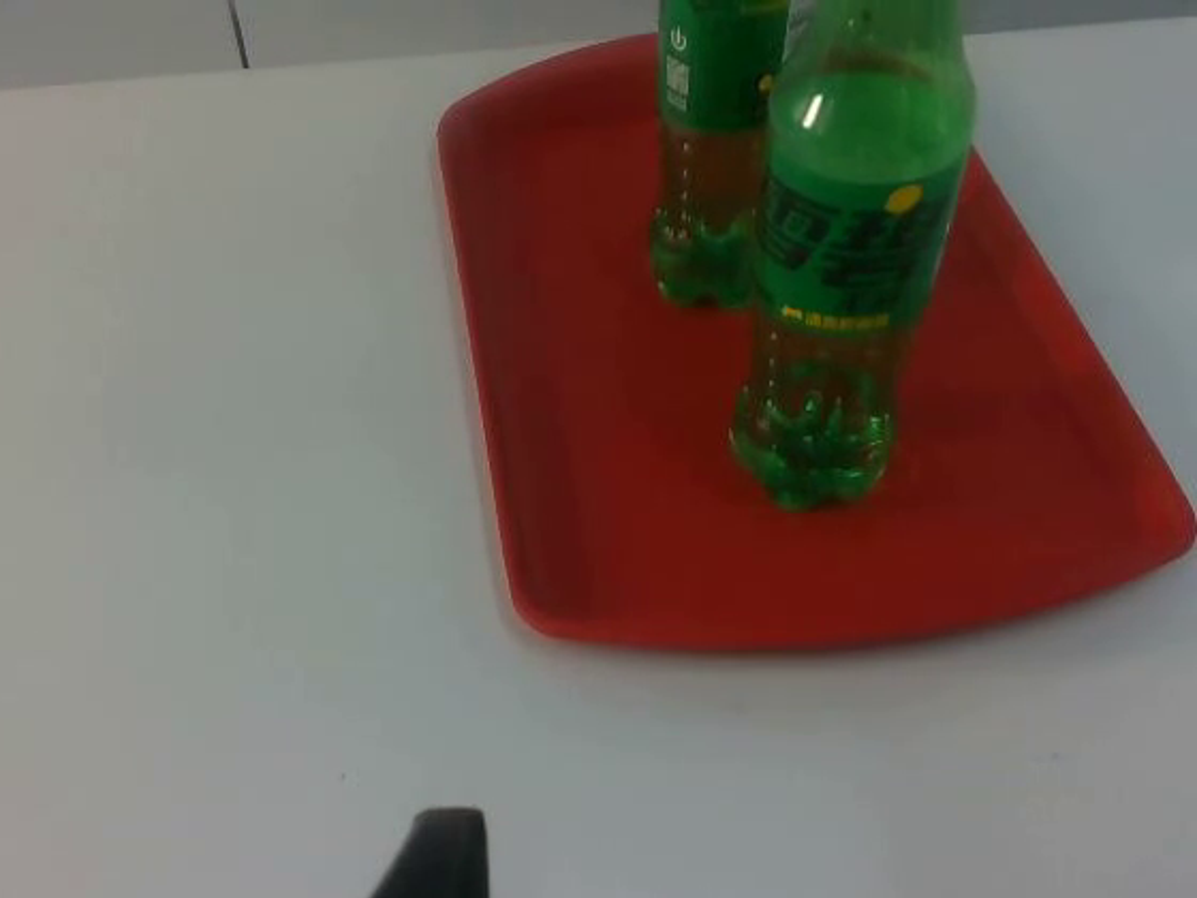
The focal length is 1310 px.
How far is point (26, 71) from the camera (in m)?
0.72
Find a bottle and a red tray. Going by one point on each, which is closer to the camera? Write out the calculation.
Bottle: pixel (871, 107), depth ~ 38.4 cm
Red tray: pixel (1029, 497), depth ~ 51.0 cm
Comparison: 38.4 < 51.0
Answer: bottle
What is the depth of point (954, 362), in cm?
55.9
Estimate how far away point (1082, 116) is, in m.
0.68
